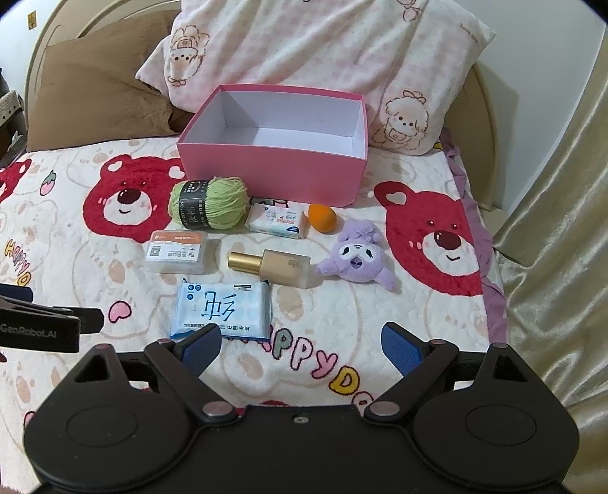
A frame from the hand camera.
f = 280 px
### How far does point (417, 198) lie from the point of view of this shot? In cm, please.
It's roughly 47.5 cm from the lens.

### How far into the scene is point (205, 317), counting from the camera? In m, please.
Estimated at 0.339 m.

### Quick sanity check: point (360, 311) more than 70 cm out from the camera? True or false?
false

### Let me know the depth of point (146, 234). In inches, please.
Depth: 16.6 in.

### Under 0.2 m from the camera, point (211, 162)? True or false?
false

